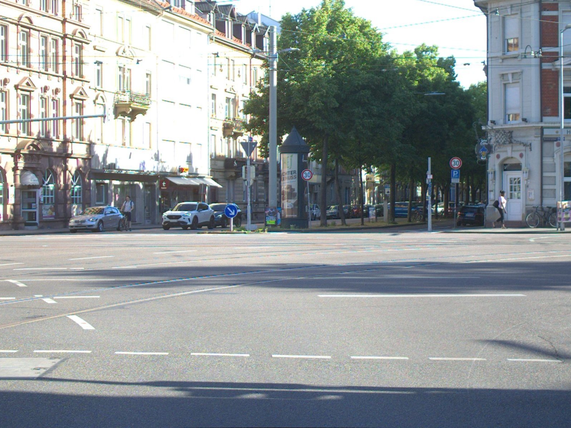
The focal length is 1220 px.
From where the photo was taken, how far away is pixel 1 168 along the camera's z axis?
64.8 m

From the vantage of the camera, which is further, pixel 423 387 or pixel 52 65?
pixel 52 65

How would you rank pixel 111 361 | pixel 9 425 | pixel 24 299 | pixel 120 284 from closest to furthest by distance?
1. pixel 9 425
2. pixel 111 361
3. pixel 24 299
4. pixel 120 284

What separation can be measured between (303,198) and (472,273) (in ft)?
143

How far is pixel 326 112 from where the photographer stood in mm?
67542

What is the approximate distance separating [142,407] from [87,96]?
2668 inches

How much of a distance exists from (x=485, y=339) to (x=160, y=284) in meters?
7.61

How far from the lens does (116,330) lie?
41.7ft

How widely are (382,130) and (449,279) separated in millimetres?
49707

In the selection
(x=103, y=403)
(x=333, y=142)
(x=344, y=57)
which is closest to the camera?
(x=103, y=403)

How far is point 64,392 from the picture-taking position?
8761mm

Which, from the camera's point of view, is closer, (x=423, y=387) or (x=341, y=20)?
(x=423, y=387)

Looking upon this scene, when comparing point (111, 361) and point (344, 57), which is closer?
point (111, 361)

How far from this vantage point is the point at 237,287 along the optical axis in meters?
18.3

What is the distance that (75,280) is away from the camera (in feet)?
64.0

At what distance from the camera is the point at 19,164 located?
6673 cm

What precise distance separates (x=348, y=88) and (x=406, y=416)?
59891 mm

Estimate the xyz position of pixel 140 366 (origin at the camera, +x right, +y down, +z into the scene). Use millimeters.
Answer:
(-1212, 1261, 10186)

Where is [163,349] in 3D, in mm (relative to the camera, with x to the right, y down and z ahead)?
(-1116, 1232, 11199)

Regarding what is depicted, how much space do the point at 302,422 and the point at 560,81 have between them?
5184 centimetres

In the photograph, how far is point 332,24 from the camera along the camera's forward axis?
68173 millimetres

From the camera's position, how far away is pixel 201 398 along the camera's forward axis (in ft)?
28.7

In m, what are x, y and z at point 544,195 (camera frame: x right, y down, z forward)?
(12.20, -0.85, 57.73)
